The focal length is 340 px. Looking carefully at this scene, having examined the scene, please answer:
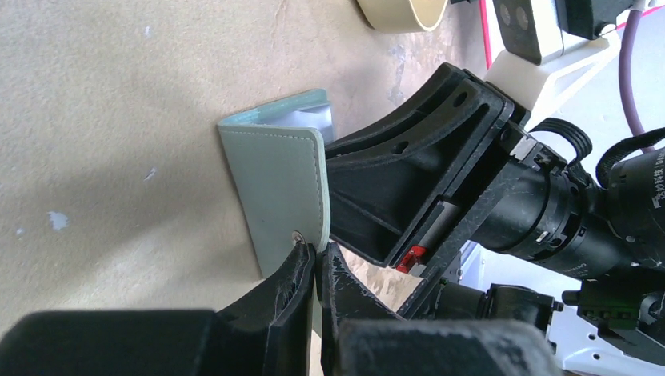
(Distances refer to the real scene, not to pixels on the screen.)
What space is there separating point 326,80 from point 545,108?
13.6 cm

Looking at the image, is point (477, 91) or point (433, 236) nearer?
point (477, 91)

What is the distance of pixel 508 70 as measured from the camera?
0.540 feet

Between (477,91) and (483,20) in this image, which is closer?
(477,91)

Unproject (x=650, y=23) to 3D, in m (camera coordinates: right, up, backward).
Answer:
(0.440, 0.227, -0.469)

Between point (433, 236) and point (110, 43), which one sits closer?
point (110, 43)

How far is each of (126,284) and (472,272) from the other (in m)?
0.643

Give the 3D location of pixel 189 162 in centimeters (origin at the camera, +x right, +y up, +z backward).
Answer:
(-6.8, 1.2, -16.4)

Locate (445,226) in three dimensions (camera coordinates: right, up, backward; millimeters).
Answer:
(56, -19, -168)

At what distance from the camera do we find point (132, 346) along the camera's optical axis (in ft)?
0.100

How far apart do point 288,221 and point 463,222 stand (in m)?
0.082

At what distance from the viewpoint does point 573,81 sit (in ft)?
0.482

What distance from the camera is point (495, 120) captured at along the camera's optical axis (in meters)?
0.142

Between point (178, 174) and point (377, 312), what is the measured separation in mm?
122

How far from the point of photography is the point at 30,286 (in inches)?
4.80

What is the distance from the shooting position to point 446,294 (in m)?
0.458

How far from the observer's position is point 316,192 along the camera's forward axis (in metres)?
0.135

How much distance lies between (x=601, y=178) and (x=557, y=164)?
0.027 metres

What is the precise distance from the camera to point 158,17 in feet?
0.469

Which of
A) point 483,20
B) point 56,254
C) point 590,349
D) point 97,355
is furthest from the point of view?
point 483,20

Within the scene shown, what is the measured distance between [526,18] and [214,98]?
0.146m

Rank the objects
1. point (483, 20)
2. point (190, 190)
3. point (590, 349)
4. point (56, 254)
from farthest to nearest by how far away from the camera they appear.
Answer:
point (483, 20)
point (590, 349)
point (190, 190)
point (56, 254)

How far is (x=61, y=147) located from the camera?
4.85 inches
